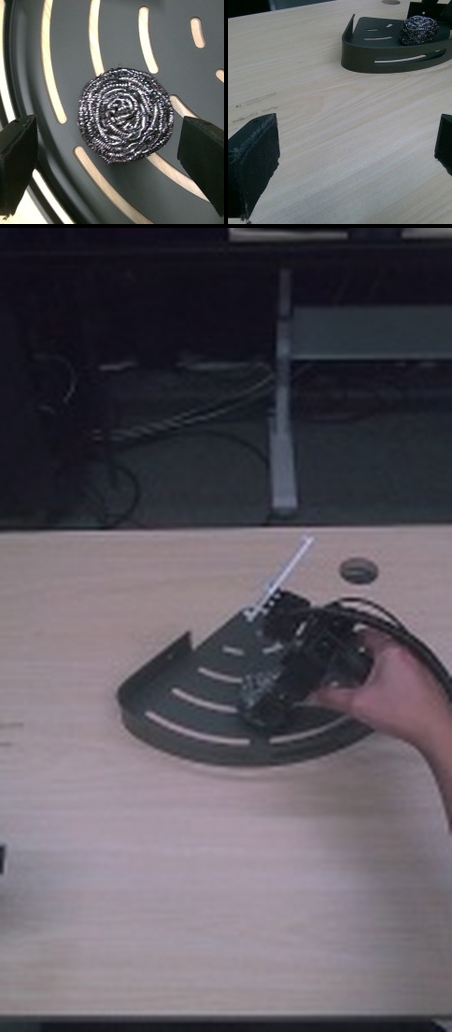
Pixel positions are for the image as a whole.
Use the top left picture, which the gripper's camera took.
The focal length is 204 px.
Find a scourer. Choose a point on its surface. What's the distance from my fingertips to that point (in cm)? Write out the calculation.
Where the fingertips would meet: pixel (104, 123), depth ≈ 11.2 cm
Scourer: pixel (125, 115), depth ≈ 11.7 cm
Forward = object depth − fingertip depth = 11.7 − 11.2 = 0.5 cm
Right of the fingertips ≈ 1.3 cm
Down from the fingertips ≈ -0.5 cm
Straight-line distance = √(forward² + right² + down²) = √(0.5² + 1.3² + (-0.5)²) = 1.5 cm
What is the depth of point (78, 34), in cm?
16.7
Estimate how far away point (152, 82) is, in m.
0.12
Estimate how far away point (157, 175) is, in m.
0.15
